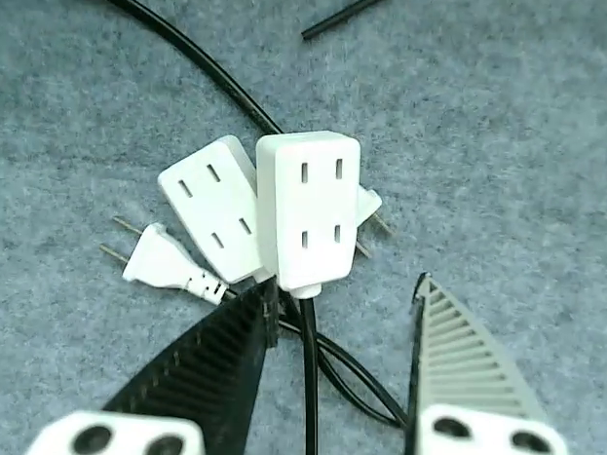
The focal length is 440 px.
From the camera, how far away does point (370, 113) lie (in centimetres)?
16.2

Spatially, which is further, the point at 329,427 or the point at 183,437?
the point at 329,427

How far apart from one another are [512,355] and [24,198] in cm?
20.8

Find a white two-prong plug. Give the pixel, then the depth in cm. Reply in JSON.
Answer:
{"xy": [157, 260], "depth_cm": 17.2}

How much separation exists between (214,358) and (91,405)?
0.435 feet

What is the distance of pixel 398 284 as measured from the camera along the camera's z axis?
17.7 cm

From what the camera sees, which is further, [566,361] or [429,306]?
[566,361]

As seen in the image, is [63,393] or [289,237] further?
[63,393]

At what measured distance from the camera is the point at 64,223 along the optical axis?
6.91 inches

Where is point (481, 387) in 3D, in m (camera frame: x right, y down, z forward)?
(0.034, 0.030, 0.084)

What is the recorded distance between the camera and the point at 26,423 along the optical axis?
19.9 centimetres

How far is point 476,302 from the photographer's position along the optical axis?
178 millimetres

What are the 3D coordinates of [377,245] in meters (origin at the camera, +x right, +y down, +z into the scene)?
(0.029, 0.007, 0.174)

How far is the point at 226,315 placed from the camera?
0.365ft

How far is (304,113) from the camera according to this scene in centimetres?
16.3

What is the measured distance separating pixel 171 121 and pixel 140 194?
31mm

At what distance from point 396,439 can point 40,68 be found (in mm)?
209

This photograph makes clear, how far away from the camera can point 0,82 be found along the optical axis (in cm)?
16.3
